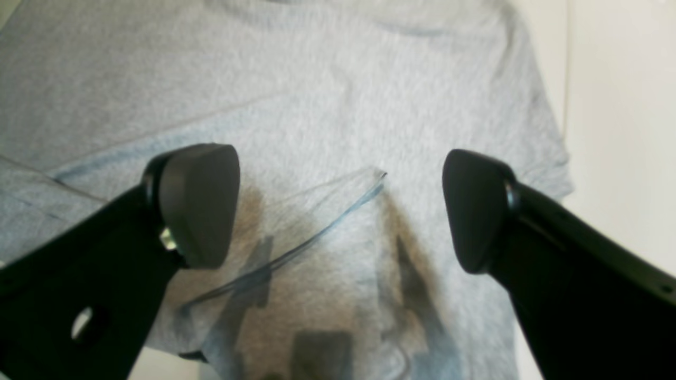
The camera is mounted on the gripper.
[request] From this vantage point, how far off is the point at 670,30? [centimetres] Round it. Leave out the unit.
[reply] 23
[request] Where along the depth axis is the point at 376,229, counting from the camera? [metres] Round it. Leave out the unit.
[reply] 0.21
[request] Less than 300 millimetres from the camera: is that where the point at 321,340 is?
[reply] yes
